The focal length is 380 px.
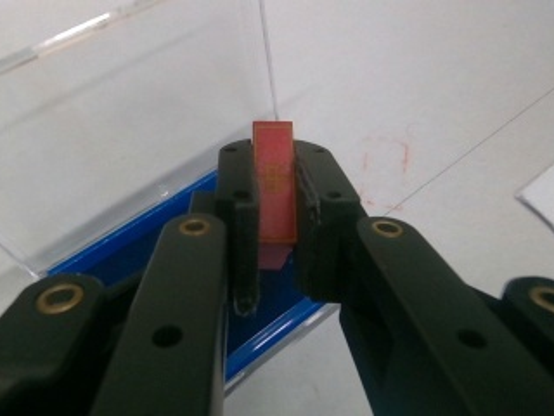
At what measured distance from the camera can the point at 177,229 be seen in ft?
0.254

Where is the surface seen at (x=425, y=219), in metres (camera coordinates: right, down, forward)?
(0.078, 0.006, 0.207)

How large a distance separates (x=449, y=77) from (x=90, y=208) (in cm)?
22.9

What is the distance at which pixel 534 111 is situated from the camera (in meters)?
0.243

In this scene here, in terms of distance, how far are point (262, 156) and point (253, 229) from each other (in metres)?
0.031

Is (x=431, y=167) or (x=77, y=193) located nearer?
(x=77, y=193)

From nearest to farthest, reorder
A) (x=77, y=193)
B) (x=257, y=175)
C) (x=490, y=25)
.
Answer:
(x=257, y=175) < (x=77, y=193) < (x=490, y=25)

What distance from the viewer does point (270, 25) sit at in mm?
247

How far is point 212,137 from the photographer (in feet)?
0.691

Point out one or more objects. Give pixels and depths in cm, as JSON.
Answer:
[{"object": "blue case", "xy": [137, 248], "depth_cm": 16.7}, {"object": "small red card", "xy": [274, 182], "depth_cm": 10.8}]

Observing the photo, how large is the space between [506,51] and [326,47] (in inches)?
4.75

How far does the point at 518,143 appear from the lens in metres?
0.233

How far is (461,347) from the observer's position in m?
0.054

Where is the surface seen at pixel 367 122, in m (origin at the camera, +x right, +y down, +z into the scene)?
(0.053, -0.051, 0.227)

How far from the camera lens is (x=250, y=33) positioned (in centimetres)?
24.2

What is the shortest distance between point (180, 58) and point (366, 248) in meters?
0.199

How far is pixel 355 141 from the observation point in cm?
22.1

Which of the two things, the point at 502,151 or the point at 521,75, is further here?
the point at 521,75
